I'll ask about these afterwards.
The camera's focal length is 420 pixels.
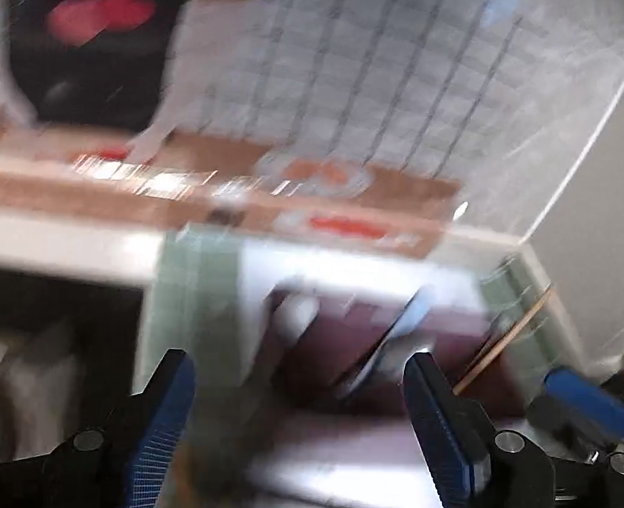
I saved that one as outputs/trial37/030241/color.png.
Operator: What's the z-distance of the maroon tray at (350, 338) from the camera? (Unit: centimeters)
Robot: Approximately 28.8 cm.
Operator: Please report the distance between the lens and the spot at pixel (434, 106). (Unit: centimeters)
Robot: 37.0 cm or so.
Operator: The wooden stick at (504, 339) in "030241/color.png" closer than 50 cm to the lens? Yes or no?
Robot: yes
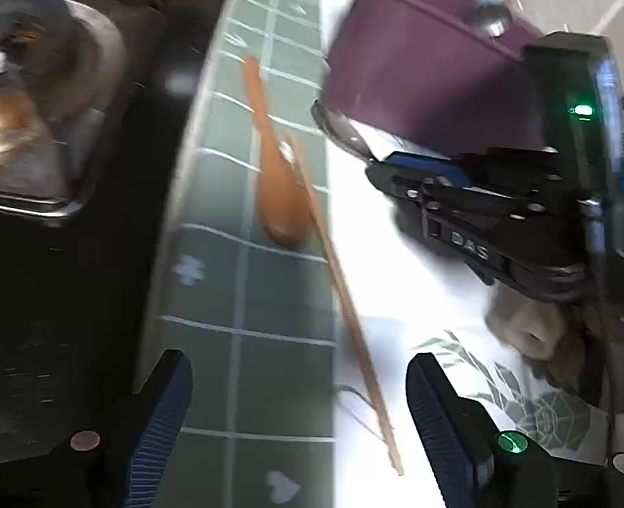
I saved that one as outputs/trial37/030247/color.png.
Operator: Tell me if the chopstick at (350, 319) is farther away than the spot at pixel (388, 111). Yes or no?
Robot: no
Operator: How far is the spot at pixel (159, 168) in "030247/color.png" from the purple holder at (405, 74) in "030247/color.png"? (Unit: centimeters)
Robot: Around 16.3 cm, point to point.
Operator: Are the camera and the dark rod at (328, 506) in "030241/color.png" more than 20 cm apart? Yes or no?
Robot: yes
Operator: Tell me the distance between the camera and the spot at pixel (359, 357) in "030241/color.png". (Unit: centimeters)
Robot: Depth: 29.8 cm.
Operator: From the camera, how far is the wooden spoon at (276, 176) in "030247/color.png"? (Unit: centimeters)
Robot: Approximately 23.4 cm.
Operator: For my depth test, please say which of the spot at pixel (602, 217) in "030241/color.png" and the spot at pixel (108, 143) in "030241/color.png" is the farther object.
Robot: The spot at pixel (602, 217) in "030241/color.png" is further.
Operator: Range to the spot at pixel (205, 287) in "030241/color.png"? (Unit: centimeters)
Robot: Roughly 38.4 cm.
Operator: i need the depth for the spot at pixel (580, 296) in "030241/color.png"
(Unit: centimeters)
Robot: The camera is 42.3 cm from the spot at pixel (580, 296) in "030241/color.png".
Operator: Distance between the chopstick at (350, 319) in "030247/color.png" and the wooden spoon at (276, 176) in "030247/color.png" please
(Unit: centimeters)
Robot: Just about 9.0 cm.
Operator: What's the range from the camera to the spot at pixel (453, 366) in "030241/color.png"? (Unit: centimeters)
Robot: Close to 31.8 cm.
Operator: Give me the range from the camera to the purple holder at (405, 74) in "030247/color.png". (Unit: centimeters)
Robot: Looks like 24.9 cm.
